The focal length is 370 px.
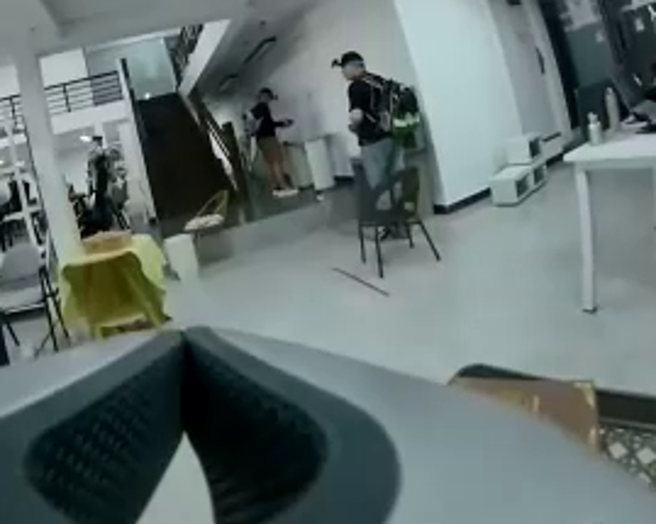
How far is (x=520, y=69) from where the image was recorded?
13.170 ft

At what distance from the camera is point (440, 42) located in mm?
3456

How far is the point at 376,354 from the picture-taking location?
6.467 ft

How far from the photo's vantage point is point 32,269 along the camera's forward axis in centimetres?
216.6

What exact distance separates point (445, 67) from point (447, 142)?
75.8 cm

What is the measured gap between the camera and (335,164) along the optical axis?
203.25 inches

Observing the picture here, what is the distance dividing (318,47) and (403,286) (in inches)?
136.03

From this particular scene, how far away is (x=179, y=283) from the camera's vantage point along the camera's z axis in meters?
3.214

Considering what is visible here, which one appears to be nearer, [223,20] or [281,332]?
[281,332]

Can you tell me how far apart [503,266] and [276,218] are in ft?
7.453

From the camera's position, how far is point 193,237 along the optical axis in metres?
3.515

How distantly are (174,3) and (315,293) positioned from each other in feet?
10.201

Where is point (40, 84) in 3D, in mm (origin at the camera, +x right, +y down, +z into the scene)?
(-2691, -1615, 2493)

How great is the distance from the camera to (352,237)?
3748 millimetres

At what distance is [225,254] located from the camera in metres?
3.764

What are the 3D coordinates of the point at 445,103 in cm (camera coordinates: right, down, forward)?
(122.9, -147.0, 358.1)

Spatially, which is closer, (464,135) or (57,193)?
(57,193)

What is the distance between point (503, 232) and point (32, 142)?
13.943 ft

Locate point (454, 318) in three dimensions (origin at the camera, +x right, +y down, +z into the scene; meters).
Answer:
(0.678, 0.309, 2.143)

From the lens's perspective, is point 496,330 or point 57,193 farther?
point 57,193

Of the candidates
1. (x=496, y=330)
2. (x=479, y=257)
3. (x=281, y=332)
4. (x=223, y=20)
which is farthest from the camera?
(x=223, y=20)

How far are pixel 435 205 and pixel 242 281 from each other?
2.066 metres

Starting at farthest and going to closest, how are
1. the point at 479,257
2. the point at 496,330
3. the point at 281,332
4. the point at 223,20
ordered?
the point at 223,20 → the point at 479,257 → the point at 281,332 → the point at 496,330
